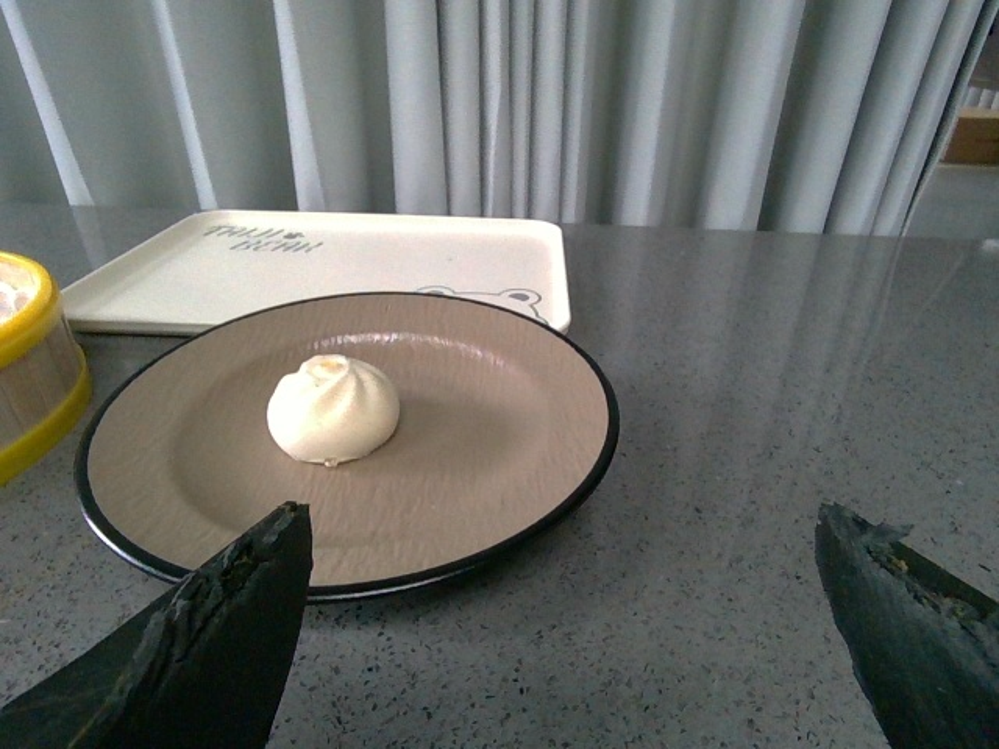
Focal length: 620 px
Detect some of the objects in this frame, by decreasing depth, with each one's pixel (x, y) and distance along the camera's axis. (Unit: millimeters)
- white tray: [205, 270], 550 mm
- yellow container: [44, 375], 317 mm
- brown plate: [508, 426], 299 mm

